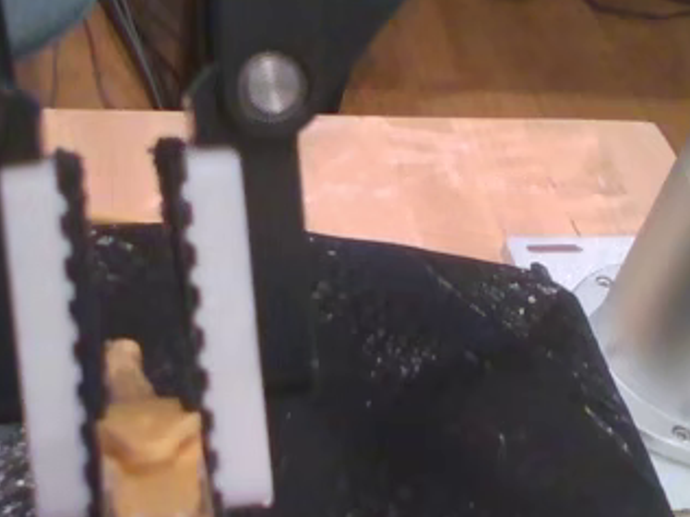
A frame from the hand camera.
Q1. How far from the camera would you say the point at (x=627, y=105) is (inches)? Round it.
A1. 94 inches from the camera.

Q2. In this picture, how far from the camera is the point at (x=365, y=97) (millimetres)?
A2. 2244 millimetres, roughly.

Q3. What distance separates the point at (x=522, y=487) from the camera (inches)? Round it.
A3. Close to 19 inches.

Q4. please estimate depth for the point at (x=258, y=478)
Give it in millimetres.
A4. I'd say 153 millimetres.

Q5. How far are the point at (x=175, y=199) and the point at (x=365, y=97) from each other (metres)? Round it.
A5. The distance is about 2.11 metres.

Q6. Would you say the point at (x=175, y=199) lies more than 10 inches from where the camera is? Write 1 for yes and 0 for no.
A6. 0

